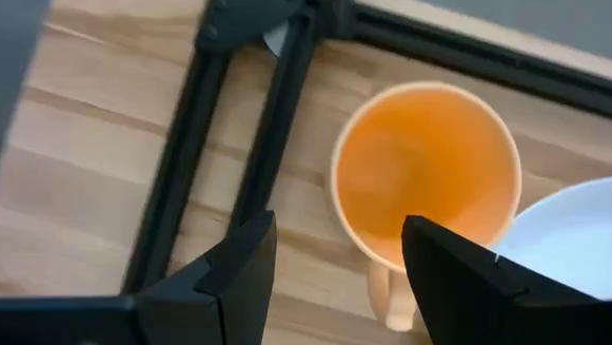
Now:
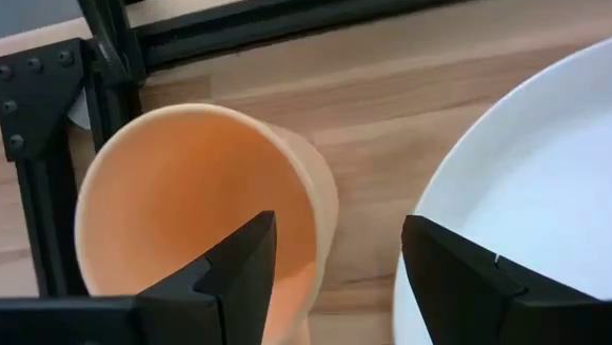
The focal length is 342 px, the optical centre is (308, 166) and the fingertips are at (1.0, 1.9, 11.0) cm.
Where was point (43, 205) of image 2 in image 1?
[204, 96]
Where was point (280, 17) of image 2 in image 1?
[457, 52]
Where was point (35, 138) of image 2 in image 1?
[228, 38]
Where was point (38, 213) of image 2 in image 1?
[192, 103]
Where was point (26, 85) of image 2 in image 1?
out of view
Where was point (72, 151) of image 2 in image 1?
[232, 63]
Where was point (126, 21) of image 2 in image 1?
out of view
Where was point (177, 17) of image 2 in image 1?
[386, 10]
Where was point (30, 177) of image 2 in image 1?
[202, 69]
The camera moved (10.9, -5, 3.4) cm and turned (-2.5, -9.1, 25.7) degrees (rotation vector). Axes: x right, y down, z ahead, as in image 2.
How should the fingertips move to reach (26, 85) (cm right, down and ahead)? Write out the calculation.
Match in image 1: out of view, so can't triangulate
Estimated depth ≈ 22.4 cm
Right of the camera ≈ -18.7 cm
Down from the camera ≈ -5.4 cm
From the fingertips = (right, down, depth) − fingertips = (-18.7, -5.4, 22.4) − (1.0, 1.9, 11.0) = (-19.7, -7.3, 11.4) cm
Between the fingers? no
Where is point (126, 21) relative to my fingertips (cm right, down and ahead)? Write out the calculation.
Match in image 1: out of view, so can't triangulate
Estimated depth ≈ 22.1 cm
Right of the camera ≈ -11.9 cm
Down from the camera ≈ -9.5 cm
From the fingertips = (right, down, depth) − fingertips = (-11.9, -9.5, 22.1) − (1.0, 1.9, 11.0) = (-12.9, -11.4, 11.1) cm
Between the fingers? no
